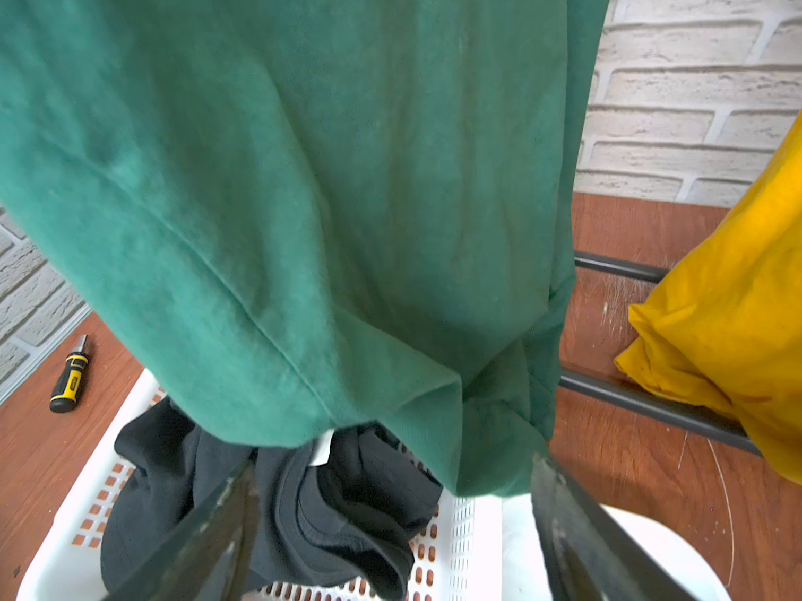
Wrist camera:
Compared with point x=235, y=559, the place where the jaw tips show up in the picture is higher.
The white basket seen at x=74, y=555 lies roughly 37 cm from the fingertips.
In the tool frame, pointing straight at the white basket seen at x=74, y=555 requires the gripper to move down.
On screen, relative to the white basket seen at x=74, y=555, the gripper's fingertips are higher.
